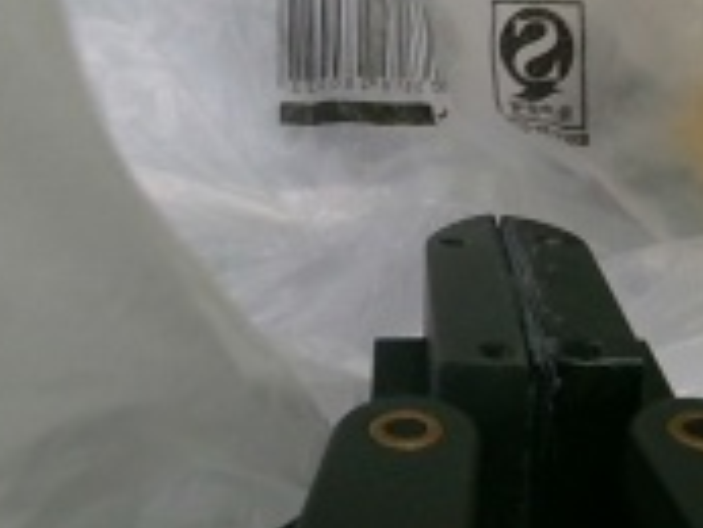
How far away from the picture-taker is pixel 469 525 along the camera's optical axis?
6.3cm

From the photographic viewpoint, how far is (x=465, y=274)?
97mm

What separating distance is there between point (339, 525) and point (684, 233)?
0.09 m

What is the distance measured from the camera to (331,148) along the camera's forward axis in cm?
13.2

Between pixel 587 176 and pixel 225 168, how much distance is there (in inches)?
2.12

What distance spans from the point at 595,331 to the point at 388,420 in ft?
0.08

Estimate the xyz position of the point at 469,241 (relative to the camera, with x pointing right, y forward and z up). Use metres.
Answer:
(0.015, 0.107, 0.003)

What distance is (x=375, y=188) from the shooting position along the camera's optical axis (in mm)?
131

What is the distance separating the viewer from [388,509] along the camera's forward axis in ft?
0.21

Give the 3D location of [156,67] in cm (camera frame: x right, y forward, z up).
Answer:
(-2.9, 13.4, 2.9)

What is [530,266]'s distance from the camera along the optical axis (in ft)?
0.32

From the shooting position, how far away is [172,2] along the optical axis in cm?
13.7

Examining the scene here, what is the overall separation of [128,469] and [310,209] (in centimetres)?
4.6

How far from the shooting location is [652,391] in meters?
0.08

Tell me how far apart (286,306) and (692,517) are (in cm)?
6.9

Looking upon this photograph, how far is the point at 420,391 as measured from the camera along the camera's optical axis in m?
0.09

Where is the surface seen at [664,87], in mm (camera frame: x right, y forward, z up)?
(49, 135, 28)
